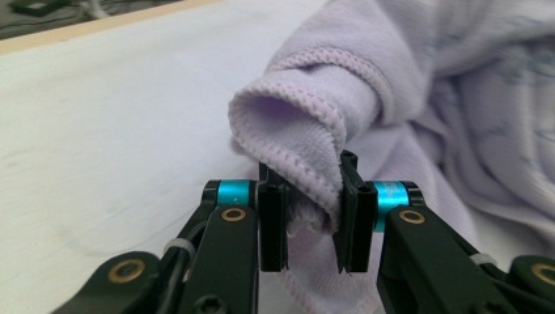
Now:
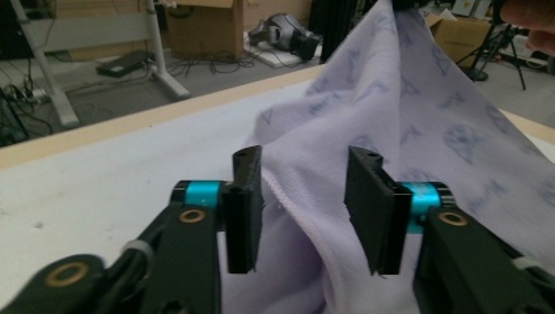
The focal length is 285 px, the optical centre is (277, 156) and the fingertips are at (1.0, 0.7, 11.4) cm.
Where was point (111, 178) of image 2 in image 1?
[12, 97]
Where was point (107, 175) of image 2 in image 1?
[6, 95]
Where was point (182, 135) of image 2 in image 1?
[107, 49]
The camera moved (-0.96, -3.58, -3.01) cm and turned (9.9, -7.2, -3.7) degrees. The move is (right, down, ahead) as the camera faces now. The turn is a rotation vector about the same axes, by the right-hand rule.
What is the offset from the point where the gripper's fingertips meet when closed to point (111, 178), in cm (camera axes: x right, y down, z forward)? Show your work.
Match in image 1: (12, 97)
Lens distortion: small
Corrected for the turn = (12, 97) rotated by (-9.9, 7.2, 3.7) degrees = (79, 136)
Parallax in y = 136 - 178 = -42 px
Pixels from centre = 136 - 156 = -20 px
Depth = (focal length * move down - pixels from centre * move ahead) / parallax = (285 * (-3.58) - (-20) * (-3.01)) / (-42) = (-1020.3 - 60.2) / (-42) = -1080.5 / (-42) = 25.7 cm
Right of the camera = (x - centre x) * depth / focal length = (111 - 277) * 25.7 / 285 = -15.0 cm
Down from the camera = (y - centre y) * depth / focal length = (178 - 156) * 25.7 / 285 = 2.0 cm
Offset = (right, down, depth) - fingertips = (-15.0, 2.0, 25.7) - (1.0, 0.7, 11.4) = (-16.0, 1.3, 14.3) cm
Between the fingers? no
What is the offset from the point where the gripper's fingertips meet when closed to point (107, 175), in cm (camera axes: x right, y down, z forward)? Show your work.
Match in image 1: (6, 95)
Lens distortion: small
Corrected for the turn = (6, 95) rotated by (-9.9, 7.2, 3.7) degrees = (75, 135)
Parallax in y = 135 - 175 = -40 px
Pixels from centre = 135 - 156 = -21 px
Depth = (focal length * move down - pixels from centre * move ahead) / parallax = (285 * (-3.58) - (-21) * (-3.01)) / (-40) = (-1020.3 - 63.21) / (-40) = -1083.51 / (-40) = 27.1 cm
Right of the camera = (x - centre x) * depth / focal length = (107 - 277) * 27.1 / 285 = -16.2 cm
Down from the camera = (y - centre y) * depth / focal length = (175 - 156) * 27.1 / 285 = 1.8 cm
Offset = (right, down, depth) - fingertips = (-16.2, 1.8, 27.1) - (1.0, 0.7, 11.4) = (-17.2, 1.1, 15.7) cm
Between the fingers? no
